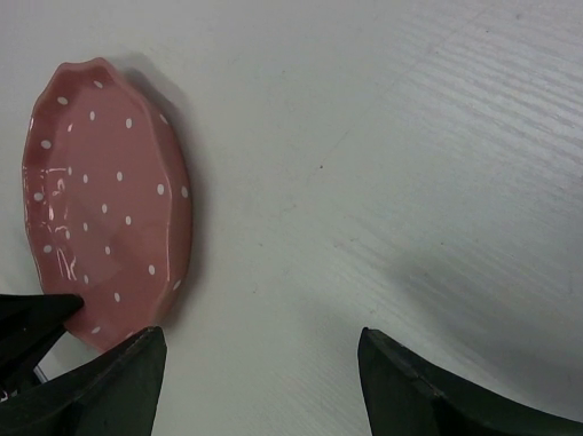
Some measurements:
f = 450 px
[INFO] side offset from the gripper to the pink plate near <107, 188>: Left by 10.6cm
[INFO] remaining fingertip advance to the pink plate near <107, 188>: 16.5cm
